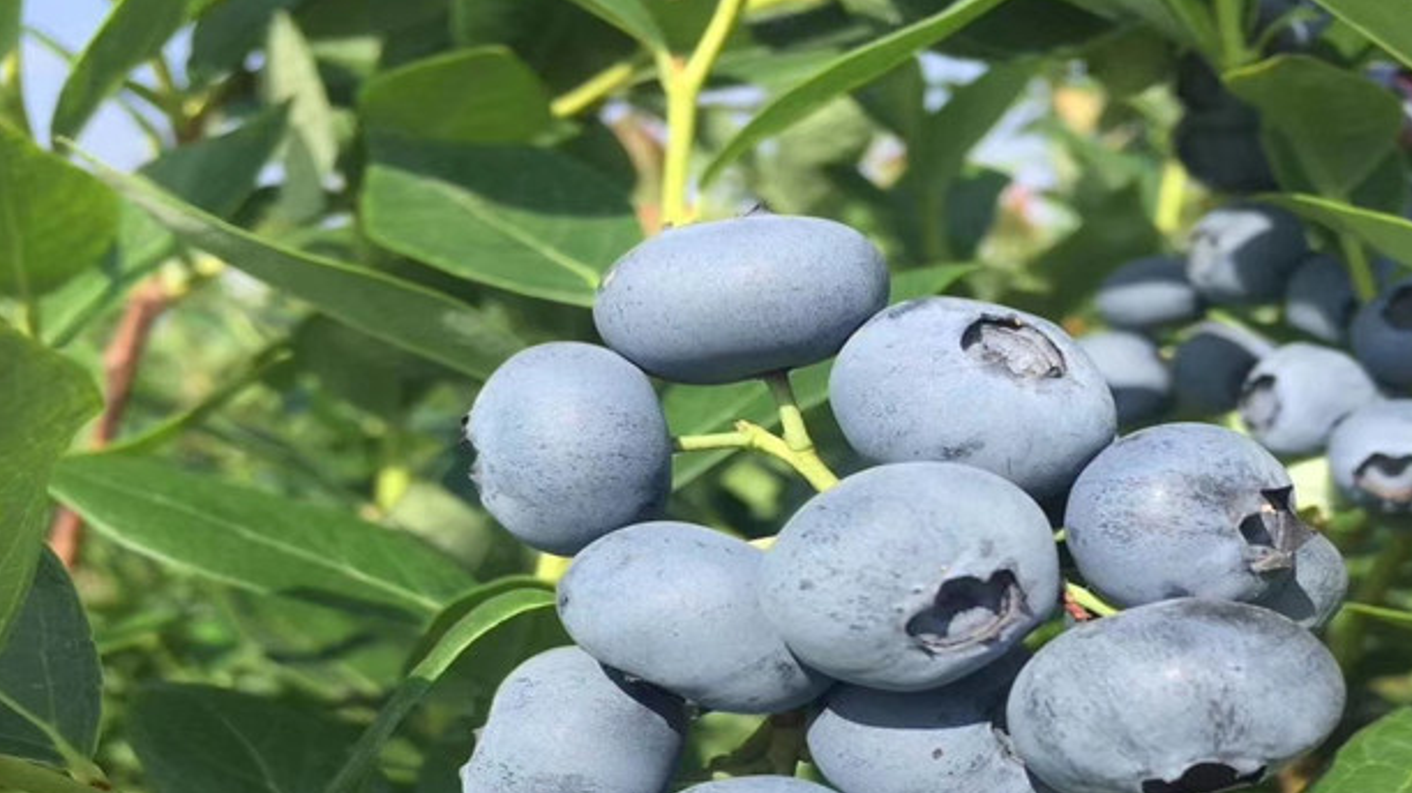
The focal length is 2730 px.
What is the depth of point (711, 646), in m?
0.142
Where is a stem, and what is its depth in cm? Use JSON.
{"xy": [702, 70], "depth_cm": 20.4}
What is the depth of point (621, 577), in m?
0.143
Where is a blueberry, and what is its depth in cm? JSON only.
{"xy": [1173, 701], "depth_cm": 13.4}
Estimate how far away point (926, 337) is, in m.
0.143
